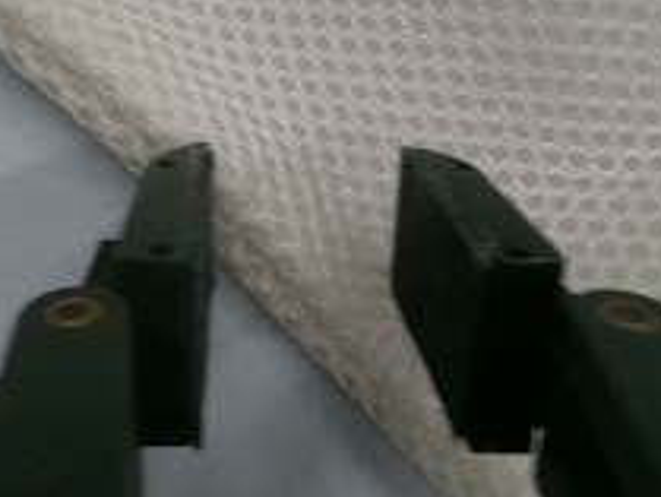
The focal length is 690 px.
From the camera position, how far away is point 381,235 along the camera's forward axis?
14.3cm

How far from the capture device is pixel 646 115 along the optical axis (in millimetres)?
155

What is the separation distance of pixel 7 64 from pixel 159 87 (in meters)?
0.031

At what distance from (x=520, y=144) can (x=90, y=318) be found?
0.111m

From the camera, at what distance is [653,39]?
6.16 inches

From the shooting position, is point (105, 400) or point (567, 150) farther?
point (567, 150)

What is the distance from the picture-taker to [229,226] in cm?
13.7

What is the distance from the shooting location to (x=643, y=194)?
0.152 metres

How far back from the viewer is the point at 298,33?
0.149 m

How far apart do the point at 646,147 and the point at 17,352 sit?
0.137 meters

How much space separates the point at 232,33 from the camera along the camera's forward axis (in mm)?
149

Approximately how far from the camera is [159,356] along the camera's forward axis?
0.252 ft

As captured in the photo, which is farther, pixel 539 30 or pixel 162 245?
pixel 539 30

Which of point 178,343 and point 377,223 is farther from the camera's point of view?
point 377,223

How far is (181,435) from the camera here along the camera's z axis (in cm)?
8.0

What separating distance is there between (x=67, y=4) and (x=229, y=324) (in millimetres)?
77

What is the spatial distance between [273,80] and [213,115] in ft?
0.051

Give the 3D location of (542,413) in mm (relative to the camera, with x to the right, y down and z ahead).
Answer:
(24, 19, 86)

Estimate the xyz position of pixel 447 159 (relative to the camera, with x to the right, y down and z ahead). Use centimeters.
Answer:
(1.7, -1.4, 10.8)

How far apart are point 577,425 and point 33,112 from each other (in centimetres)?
10.8

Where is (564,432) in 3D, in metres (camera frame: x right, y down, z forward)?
(0.025, 0.020, 0.080)
